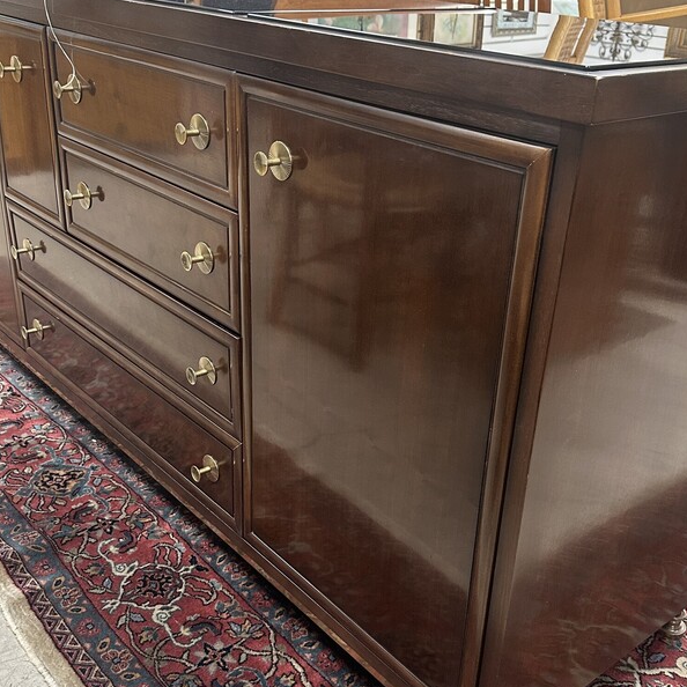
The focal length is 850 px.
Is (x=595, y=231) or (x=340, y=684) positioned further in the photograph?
(x=340, y=684)

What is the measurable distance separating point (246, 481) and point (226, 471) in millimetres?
67

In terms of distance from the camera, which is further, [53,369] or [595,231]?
[53,369]

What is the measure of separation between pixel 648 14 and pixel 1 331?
216 cm

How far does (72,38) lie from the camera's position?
1500mm

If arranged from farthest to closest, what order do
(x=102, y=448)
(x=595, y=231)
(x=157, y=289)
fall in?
1. (x=102, y=448)
2. (x=157, y=289)
3. (x=595, y=231)

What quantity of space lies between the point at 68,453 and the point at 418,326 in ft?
3.78

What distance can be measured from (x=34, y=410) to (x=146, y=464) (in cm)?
51

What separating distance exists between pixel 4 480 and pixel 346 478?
933 mm

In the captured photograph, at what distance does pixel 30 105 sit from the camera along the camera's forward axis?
172cm

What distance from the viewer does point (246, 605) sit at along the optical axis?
1421mm

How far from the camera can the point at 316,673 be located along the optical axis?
128cm

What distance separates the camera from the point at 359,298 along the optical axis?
3.42 feet

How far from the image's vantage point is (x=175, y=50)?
1237 mm

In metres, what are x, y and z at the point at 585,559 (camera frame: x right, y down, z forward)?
(0.31, 0.27, 1.06)

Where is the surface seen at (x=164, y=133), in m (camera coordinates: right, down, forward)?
(-0.28, -0.33, 1.33)

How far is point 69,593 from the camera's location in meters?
1.43

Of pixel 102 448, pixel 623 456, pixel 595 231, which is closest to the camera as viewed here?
pixel 595 231

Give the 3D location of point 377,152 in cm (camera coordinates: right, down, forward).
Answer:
(4, -21, 95)

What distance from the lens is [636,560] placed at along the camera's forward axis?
1154 mm

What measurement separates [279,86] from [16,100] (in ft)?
3.07

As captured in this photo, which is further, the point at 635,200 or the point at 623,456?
the point at 623,456

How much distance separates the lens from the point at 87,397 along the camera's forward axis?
1847 millimetres
